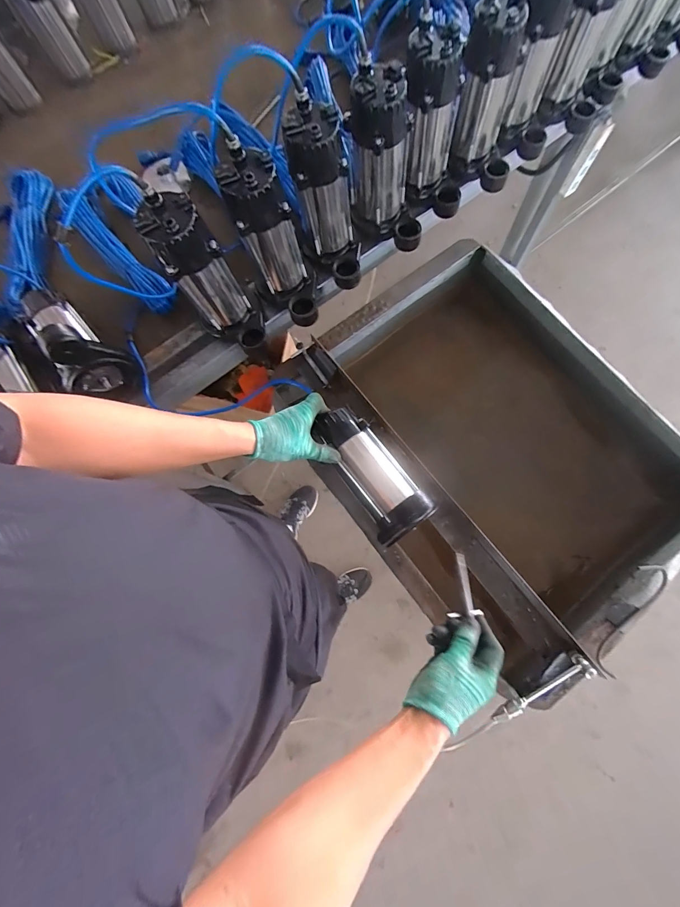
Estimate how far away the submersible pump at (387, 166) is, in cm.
61.7
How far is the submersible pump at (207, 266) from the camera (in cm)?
56.8
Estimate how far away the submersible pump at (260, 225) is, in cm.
58.6
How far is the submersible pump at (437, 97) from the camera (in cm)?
63.4
